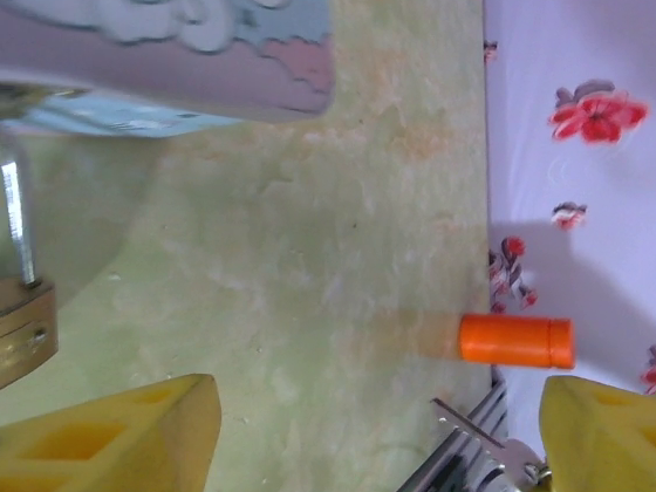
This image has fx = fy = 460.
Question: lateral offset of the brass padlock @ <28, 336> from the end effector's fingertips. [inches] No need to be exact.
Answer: 4in to the left.

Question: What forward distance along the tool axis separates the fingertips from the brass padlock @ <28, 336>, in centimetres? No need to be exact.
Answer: Roughly 2cm.

